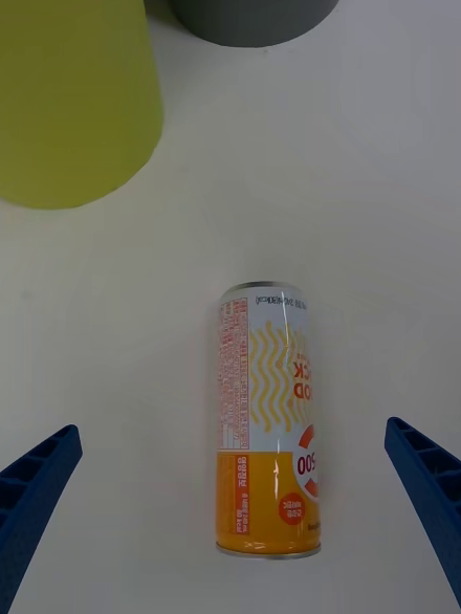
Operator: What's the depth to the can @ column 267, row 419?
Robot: Looks like 19.6 centimetres.
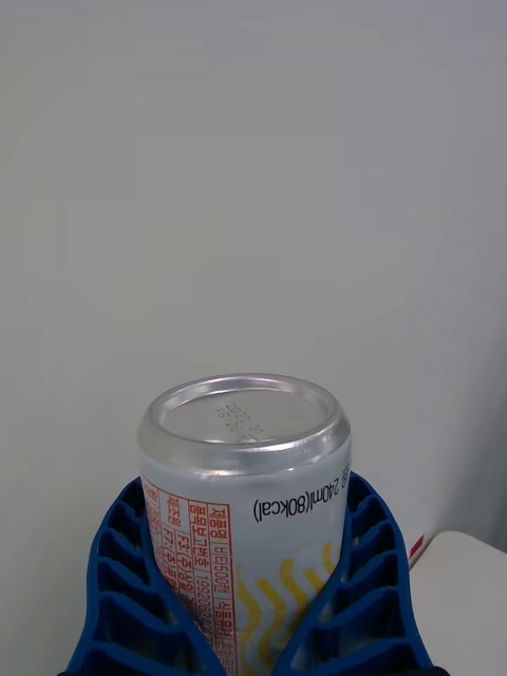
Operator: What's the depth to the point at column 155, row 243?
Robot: Looks like 20.6 centimetres.
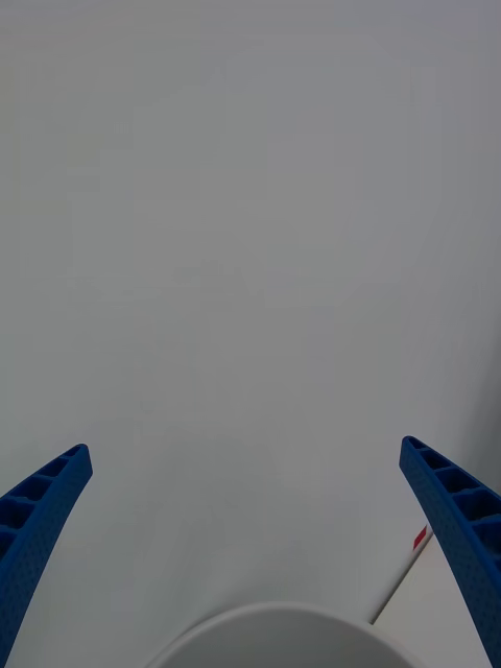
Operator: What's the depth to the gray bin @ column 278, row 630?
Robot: Looks like 27.9 centimetres.
